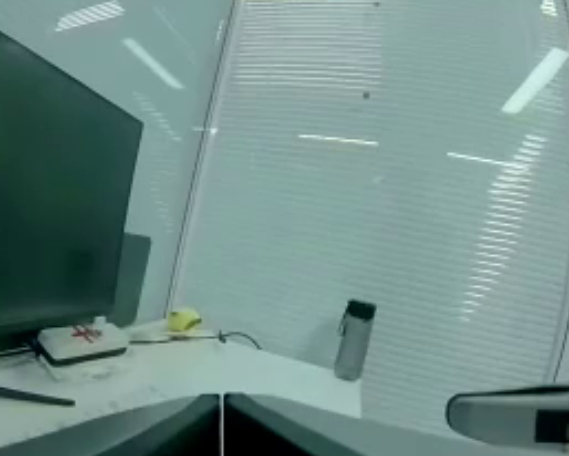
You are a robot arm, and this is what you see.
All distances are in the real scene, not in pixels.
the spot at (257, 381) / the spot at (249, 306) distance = 34 cm
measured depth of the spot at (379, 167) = 98 cm
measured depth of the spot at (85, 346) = 48 cm
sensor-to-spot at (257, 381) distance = 68 cm
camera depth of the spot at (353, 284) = 96 cm
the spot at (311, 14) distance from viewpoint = 108 cm
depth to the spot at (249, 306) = 101 cm
